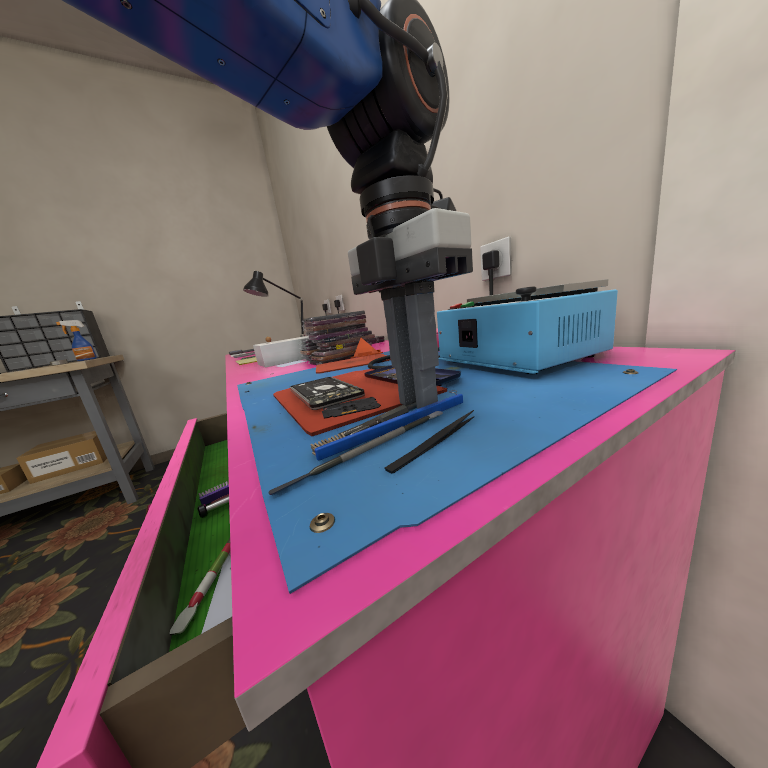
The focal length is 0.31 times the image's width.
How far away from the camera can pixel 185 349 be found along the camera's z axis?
209.1 centimetres

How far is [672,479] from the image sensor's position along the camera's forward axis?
13.04 inches

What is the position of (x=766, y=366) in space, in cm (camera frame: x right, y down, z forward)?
(50.2, -2.3, 35.8)

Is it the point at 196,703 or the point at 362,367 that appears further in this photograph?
the point at 362,367

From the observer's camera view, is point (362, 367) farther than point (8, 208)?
No

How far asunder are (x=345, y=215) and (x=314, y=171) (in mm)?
426

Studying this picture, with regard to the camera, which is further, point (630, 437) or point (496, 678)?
point (630, 437)

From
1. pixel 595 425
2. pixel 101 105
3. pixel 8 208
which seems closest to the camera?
pixel 595 425

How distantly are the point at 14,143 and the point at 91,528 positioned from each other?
2207 millimetres

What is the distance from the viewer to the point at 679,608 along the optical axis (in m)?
0.48

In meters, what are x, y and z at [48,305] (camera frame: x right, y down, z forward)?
(-2.103, -0.492, 1.711)

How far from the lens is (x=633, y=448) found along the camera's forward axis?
0.823 ft

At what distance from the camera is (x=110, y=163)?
175.1 centimetres

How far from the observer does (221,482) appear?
1.191 ft

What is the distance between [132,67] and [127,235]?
102.6 centimetres

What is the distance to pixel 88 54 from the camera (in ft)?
5.36

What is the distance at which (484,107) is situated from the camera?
608mm

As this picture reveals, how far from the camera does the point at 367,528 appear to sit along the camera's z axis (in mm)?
150

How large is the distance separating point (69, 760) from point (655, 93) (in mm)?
806

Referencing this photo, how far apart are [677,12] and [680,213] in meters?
0.25

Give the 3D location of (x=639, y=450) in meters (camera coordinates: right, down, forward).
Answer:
(0.243, 0.063, 0.259)

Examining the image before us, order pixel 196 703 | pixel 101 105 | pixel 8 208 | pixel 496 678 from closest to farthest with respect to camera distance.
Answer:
pixel 196 703, pixel 496 678, pixel 8 208, pixel 101 105

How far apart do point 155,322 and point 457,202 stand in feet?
7.33
